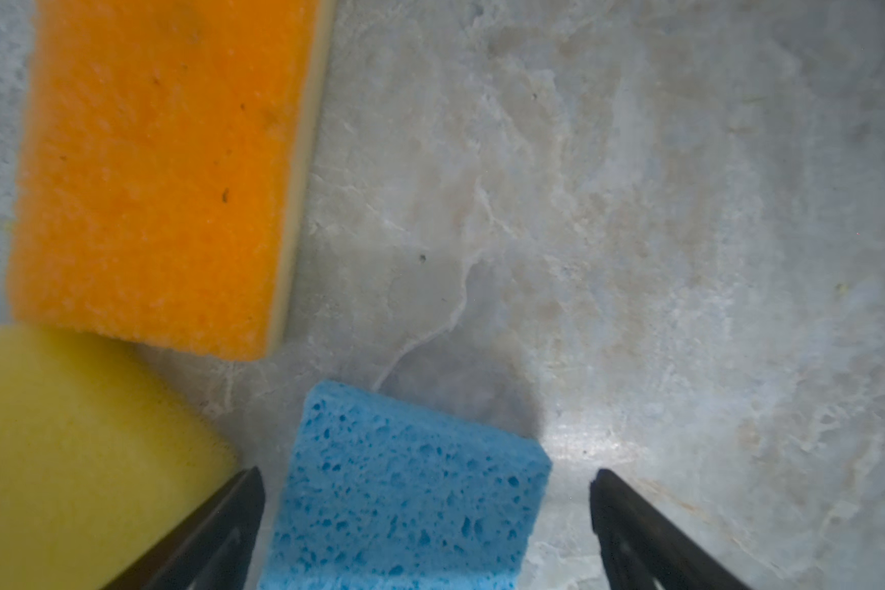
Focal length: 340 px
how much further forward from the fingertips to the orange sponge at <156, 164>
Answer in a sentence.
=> That'd be 0.035 meters.
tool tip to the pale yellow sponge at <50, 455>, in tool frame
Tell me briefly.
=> Looks like 0.095 meters left, 0.014 meters up and 0.001 meters forward.
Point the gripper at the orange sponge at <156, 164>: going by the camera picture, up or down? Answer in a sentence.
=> I'd say up.
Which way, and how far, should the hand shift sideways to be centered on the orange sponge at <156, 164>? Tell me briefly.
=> Roughly 0.070 meters left.
